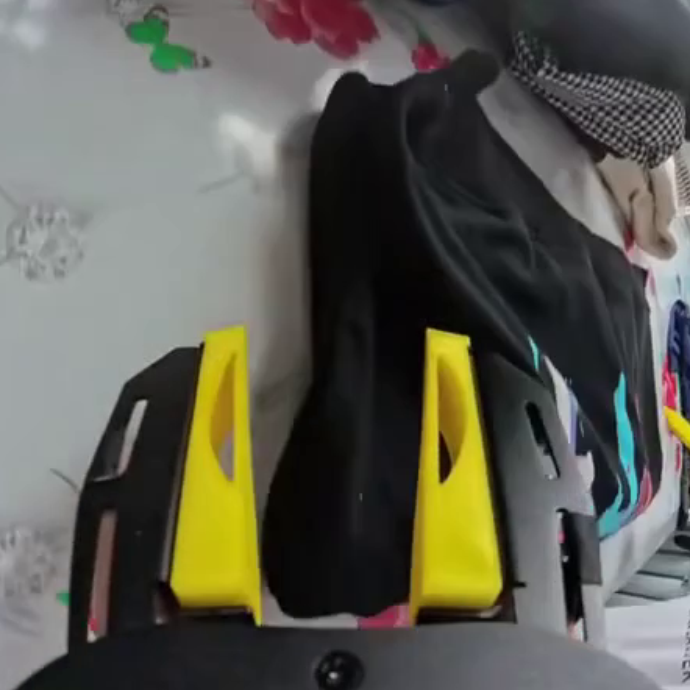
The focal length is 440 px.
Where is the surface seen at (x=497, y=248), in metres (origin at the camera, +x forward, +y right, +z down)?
(0.335, 0.123, -0.077)

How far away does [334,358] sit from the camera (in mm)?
259

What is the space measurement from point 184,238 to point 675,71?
0.66 metres

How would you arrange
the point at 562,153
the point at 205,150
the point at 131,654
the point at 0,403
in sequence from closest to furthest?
the point at 131,654
the point at 0,403
the point at 205,150
the point at 562,153

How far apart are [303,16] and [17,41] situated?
0.22 meters

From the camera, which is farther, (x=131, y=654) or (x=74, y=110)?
(x=74, y=110)

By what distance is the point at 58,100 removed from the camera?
186 millimetres

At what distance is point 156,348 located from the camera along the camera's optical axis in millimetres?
217

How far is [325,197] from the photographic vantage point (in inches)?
10.31

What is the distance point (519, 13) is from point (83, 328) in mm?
554

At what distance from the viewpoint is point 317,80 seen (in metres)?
0.30

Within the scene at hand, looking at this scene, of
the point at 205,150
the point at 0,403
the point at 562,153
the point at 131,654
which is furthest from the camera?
the point at 562,153

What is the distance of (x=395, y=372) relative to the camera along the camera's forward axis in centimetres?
27.3

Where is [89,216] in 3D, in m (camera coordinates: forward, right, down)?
(0.198, -0.132, -0.065)

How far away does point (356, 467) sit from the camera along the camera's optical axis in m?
0.25

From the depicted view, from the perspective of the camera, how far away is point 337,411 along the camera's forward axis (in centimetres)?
25.3

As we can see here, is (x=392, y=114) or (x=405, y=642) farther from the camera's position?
(x=392, y=114)

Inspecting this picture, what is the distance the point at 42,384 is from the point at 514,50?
1.971 feet

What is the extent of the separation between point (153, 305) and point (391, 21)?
1.225ft

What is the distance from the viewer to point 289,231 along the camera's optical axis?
0.903 feet

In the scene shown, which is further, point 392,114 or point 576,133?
point 576,133

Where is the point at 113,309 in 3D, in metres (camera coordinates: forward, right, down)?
(0.204, -0.117, -0.017)

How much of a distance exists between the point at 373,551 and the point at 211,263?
19.6cm
